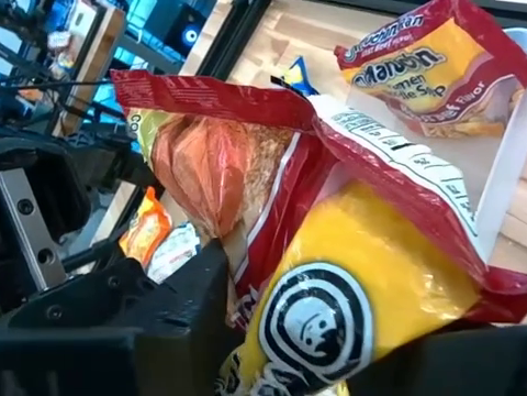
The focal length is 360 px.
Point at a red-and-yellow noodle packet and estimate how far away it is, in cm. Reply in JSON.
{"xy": [440, 64], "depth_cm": 20.8}
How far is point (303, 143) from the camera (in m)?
0.090
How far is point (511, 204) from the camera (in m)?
0.252
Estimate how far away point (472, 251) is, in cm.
6.0
